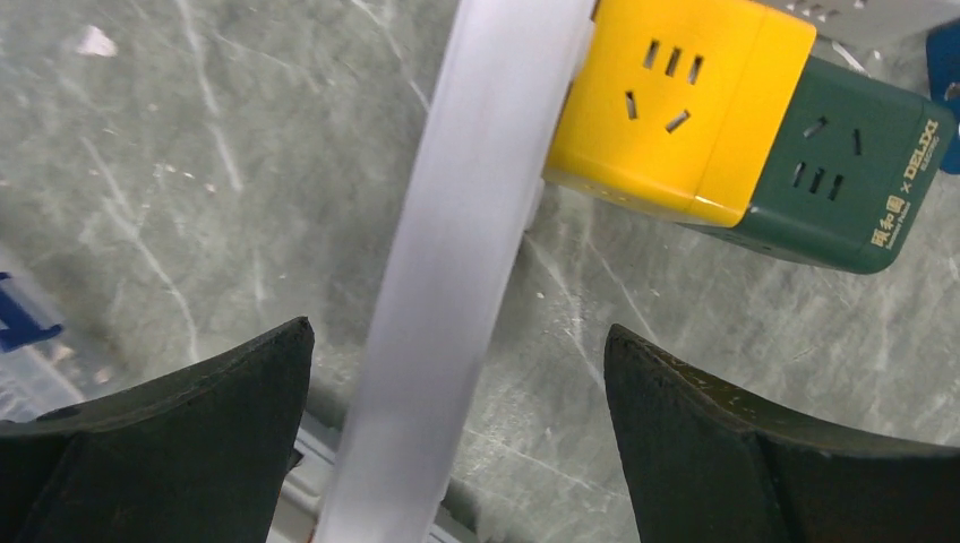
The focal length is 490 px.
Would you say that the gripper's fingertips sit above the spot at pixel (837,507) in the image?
Yes.
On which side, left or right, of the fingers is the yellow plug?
Looks like right.
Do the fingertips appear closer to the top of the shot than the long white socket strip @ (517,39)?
No.
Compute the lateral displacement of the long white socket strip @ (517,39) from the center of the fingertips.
Should be 1.5 cm to the right.
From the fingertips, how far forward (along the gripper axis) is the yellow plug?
4.3 cm along the approach axis.
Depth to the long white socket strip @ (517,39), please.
Looks like 11.3 cm.
